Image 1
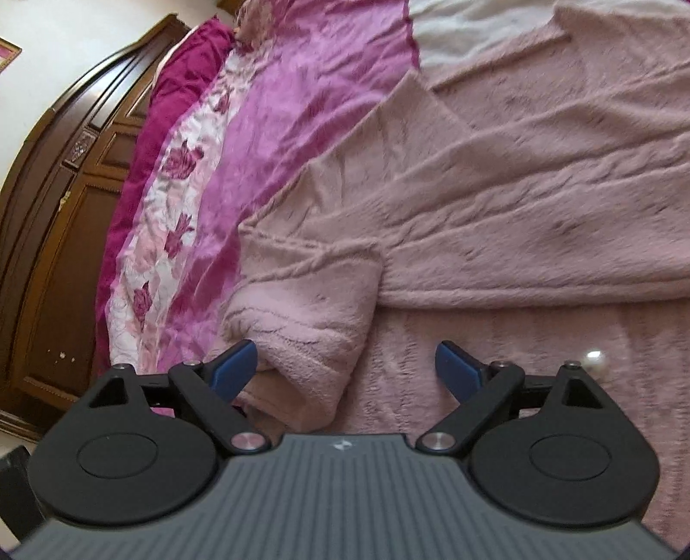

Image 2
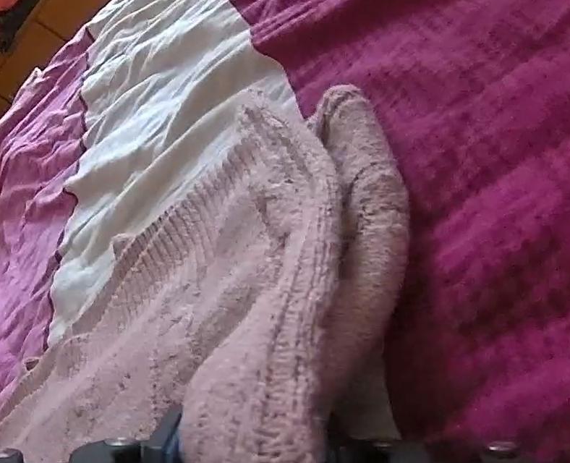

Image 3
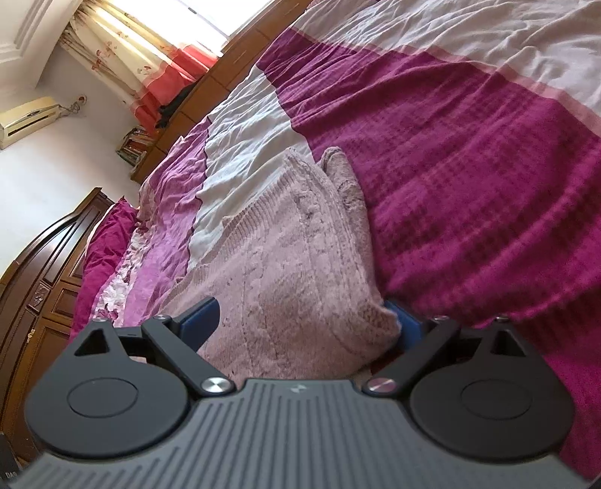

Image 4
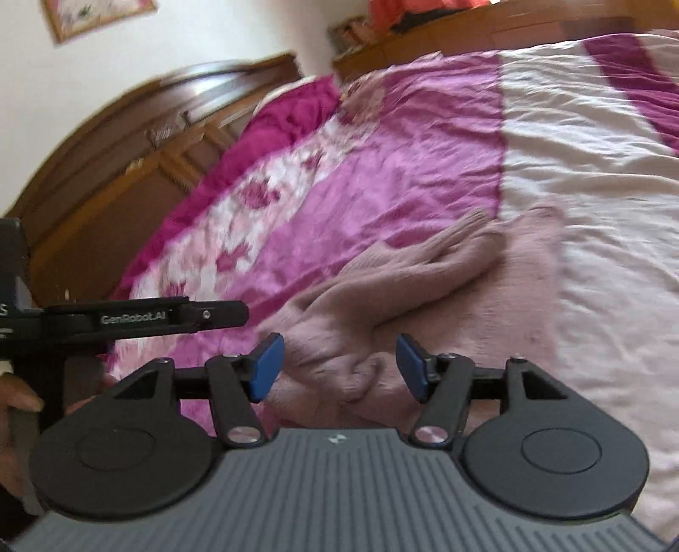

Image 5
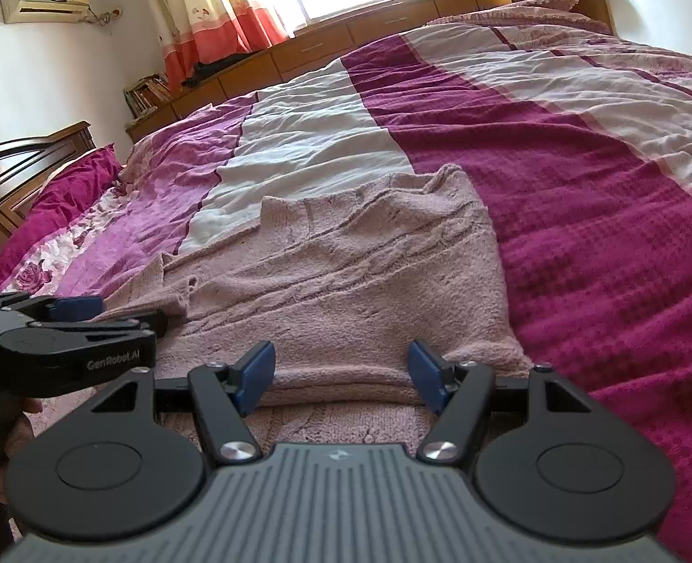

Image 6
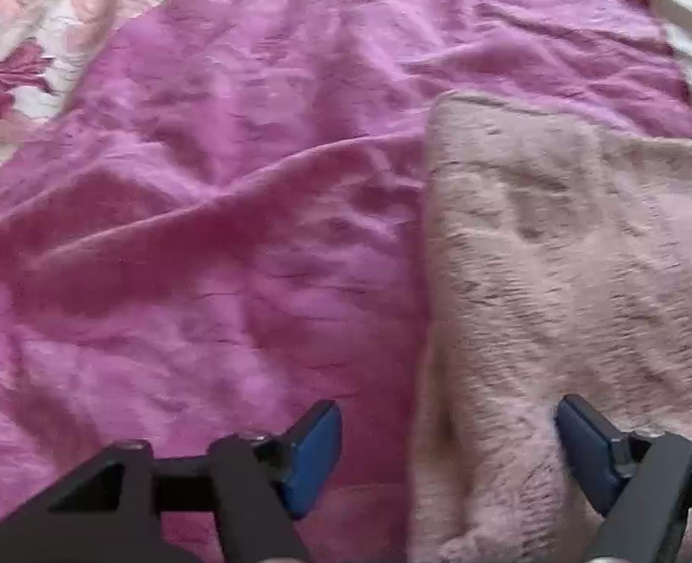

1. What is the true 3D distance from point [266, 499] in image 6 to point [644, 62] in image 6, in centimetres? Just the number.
41.0
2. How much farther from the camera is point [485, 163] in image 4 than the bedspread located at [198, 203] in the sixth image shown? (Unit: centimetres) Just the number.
19.9
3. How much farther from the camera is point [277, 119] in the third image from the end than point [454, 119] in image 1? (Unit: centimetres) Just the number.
82.6
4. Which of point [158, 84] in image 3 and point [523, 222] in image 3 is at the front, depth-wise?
point [523, 222] in image 3
